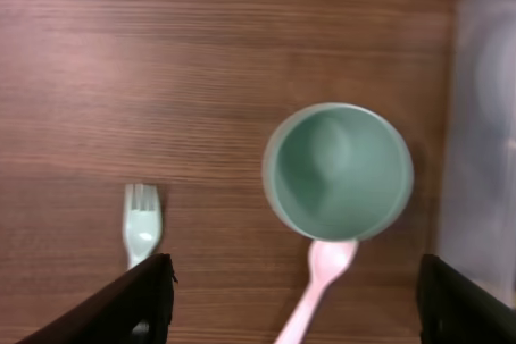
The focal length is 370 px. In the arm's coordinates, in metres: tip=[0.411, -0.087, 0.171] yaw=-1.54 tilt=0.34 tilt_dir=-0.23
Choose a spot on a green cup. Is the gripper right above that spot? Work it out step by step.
Green cup: at (338, 165)
Going straight down, the gripper lands at: (278, 181)
Error right in the picture ≈ 0.047 m
Error up in the picture ≈ -0.006 m, ignoring height (the point only appears above the landing spot because of the viewpoint)
Picture right, in the arm's axes = (cos(yaw), sin(yaw)) = (cos(-1.54), sin(-1.54)) = (0.031, -1.000)
Picture up, in the arm's axes = (-sin(yaw), cos(yaw)) = (1.000, 0.031)
Move = error right × picture right + error up × picture up = 0.047 × (0.031, -1.000) + (-0.006) × (1.000, 0.031) = (-0.005, -0.047) m
Target = tip + move = (0.411, -0.087) + (-0.005, -0.047) = (0.406, -0.134) m
Distance to move = √((-0.005)² + (-0.047)²) = 0.047 m
Lined up (within 0.02 m)? 0.047 ≥ 0.02, so no
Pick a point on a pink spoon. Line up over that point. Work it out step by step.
Pink spoon: at (331, 253)
Going straight down, the gripper lands at: (278, 181)
Error right in the picture ≈ 0.044 m
Error up in the picture ≈ -0.077 m
Picture right, in the arm's axes = (cos(yaw), sin(yaw)) = (cos(-1.54), sin(-1.54)) = (0.031, -1.000)
Picture up, in the arm's axes = (-sin(yaw), cos(yaw)) = (1.000, 0.031)
Move = error right × picture right + error up × picture up = 0.044 × (0.031, -1.000) + (-0.077) × (1.000, 0.031) = (-0.076, -0.046) m
Target = tip + move = (0.411, -0.087) + (-0.076, -0.046) = (0.335, -0.133) m
Distance to move = √((-0.076)² + (-0.046)²) = 0.089 m
Already lined up (within 0.02 m)? 0.089 ≥ 0.02, so no
